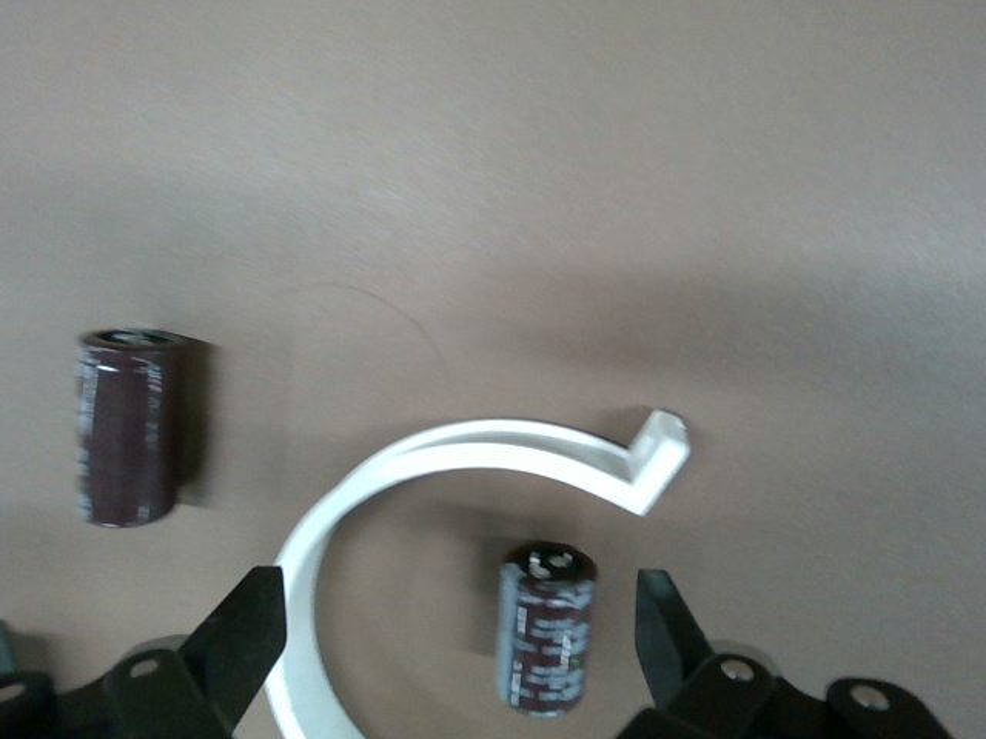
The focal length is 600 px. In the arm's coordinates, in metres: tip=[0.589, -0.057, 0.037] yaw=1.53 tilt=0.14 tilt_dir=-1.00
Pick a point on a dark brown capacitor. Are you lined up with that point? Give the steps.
Dark brown capacitor: pixel (128, 368)
Going straight down, the gripper lands at: (483, 533)
Gap right in the picture: about -0.108 m
Gap up in the picture: about 0.062 m
Picture right, in the arm's axes = (cos(yaw), sin(yaw)) = (cos(1.53), sin(1.53)) = (0.041, 0.999)
Picture up, in the arm's axes = (-sin(yaw), cos(yaw)) = (-0.999, 0.041)
Move = gap right * picture right + gap up * picture up = -0.108 * (0.041, 0.999) + 0.062 * (-0.999, 0.041) = (-0.066, -0.105) m
Target = tip + move = (0.589, -0.057) + (-0.066, -0.105) = (0.523, -0.162) m
Distance to move = sqrt((-0.066)^2 + (-0.105)^2) = 0.124 m
Lined up (within 0.02 m)? 0.124 >= 0.02, so no
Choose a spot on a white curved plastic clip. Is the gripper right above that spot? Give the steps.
White curved plastic clip: pixel (627, 478)
Going straight down, the gripper lands at: (483, 533)
Gap right in the picture: about 0.047 m
Gap up in the picture: about 0.029 m
Picture right, in the arm's axes = (cos(yaw), sin(yaw)) = (cos(1.53), sin(1.53)) = (0.041, 0.999)
Picture up, in the arm's axes = (-sin(yaw), cos(yaw)) = (-0.999, 0.041)
Move = gap right * picture right + gap up * picture up = 0.047 * (0.041, 0.999) + 0.029 * (-0.999, 0.041) = (-0.027, 0.048) m
Target = tip + move = (0.589, -0.057) + (-0.027, 0.048) = (0.562, -0.009) m
Distance to move = sqrt((-0.027)^2 + 0.048^2) = 0.055 m
Lined up (within 0.02 m)? 0.055 >= 0.02, so no
